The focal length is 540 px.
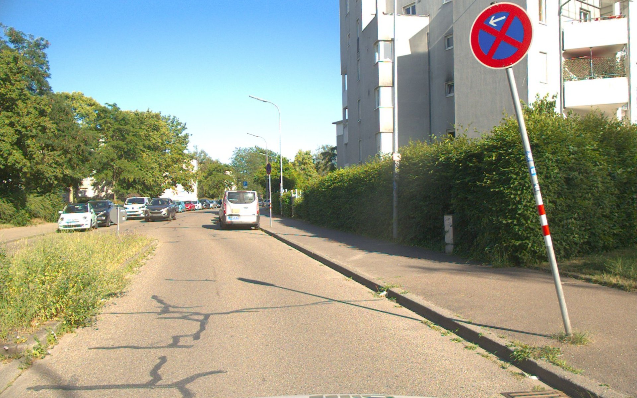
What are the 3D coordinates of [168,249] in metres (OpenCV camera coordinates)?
(-4.84, 1.59, 16.70)

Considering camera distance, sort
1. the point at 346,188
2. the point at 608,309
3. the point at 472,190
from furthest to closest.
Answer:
1. the point at 346,188
2. the point at 472,190
3. the point at 608,309

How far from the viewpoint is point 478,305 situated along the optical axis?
271 inches

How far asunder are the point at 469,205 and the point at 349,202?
9.93m

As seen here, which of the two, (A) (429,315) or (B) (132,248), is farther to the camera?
(B) (132,248)

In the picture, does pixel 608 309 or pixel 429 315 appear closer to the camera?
pixel 608 309

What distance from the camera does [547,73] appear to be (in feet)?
86.0

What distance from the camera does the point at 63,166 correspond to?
37.3 meters

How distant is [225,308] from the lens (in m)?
7.54

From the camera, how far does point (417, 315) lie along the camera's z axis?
7088 millimetres

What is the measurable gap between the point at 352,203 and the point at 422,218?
720cm

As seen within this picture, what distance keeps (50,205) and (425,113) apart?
2608 cm

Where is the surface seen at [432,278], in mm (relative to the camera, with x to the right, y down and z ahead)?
(1843, 1334, 9110)

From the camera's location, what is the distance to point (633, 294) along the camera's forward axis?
7.11m

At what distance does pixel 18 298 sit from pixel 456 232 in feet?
30.4

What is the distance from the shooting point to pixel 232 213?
1068 inches

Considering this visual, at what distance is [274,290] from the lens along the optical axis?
9.19 m

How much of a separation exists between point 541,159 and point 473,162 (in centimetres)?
205

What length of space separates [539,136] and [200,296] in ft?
22.4

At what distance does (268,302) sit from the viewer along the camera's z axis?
7.98m

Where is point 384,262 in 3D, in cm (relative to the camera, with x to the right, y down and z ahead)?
(131, 136, 1148)

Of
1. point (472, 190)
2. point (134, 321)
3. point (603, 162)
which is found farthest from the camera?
point (472, 190)

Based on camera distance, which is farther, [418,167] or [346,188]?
[346,188]
